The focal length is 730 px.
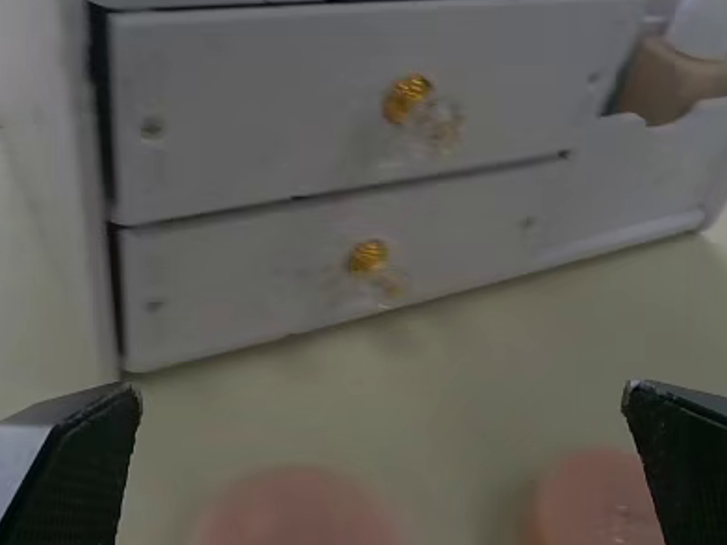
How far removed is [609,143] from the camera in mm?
271

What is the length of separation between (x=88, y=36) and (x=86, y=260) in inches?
2.37

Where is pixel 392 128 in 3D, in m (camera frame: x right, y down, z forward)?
(0.008, -0.040, 0.206)

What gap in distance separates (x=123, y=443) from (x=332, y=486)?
112 millimetres

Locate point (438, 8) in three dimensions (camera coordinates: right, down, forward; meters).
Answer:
(0.019, -0.068, 0.195)

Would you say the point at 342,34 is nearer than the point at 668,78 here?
Yes

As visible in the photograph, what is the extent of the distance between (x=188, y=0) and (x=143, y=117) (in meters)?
0.028

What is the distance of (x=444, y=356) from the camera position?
0.852 ft

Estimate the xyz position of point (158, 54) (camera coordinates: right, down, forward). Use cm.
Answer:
(-4.6, -4.8, 16.3)

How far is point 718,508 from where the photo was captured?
0.263ft

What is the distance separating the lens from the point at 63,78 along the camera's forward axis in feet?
0.558

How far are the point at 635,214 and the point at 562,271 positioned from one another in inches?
1.48

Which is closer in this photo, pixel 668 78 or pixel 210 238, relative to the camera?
pixel 210 238

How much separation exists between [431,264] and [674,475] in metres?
0.167

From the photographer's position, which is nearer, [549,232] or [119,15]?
[119,15]

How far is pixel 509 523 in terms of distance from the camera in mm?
212

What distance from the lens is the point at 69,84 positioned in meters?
0.169

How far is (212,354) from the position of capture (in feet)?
0.748

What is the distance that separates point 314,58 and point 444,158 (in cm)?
5.8

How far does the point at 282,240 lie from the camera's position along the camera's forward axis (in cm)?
21.3

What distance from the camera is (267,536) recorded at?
7.04 inches
